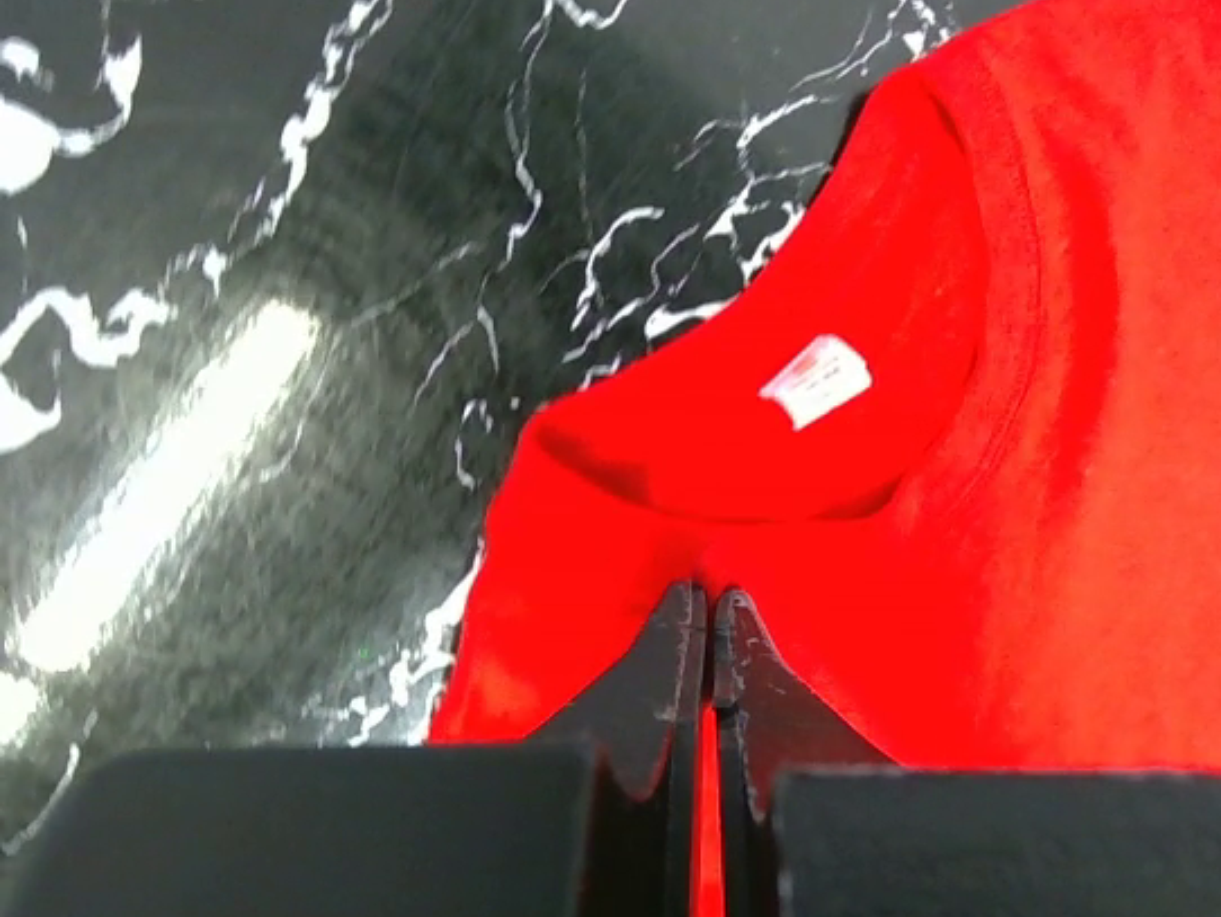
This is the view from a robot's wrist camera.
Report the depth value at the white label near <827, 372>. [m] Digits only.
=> 0.241
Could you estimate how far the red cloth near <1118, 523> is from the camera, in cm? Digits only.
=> 30.6
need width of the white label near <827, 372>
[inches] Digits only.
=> 1.0
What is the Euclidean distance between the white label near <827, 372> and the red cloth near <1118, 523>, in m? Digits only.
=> 0.134
